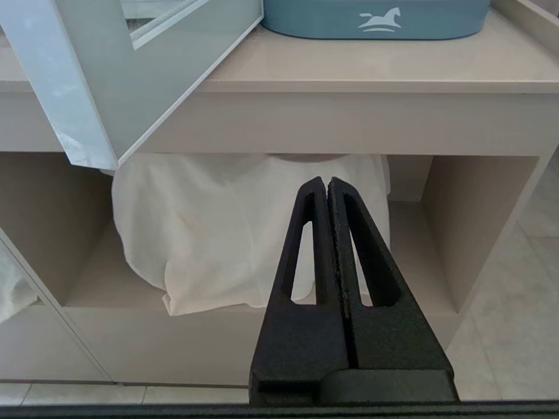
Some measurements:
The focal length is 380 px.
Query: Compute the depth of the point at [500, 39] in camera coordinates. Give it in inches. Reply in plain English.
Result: The distance from the camera to the point at [500, 39] is 19.6 in.
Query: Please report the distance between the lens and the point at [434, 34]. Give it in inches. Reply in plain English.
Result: The range from the camera to the point at [434, 34] is 19.6 in.
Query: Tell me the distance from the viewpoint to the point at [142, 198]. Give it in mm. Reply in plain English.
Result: The camera is separated from the point at [142, 198] by 692 mm.
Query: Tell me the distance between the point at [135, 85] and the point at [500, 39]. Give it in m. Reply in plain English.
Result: The estimated distance from the point at [500, 39] to the point at [135, 85] is 0.481 m.
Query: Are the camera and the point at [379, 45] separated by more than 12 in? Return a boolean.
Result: true
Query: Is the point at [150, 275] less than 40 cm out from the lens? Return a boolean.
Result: false
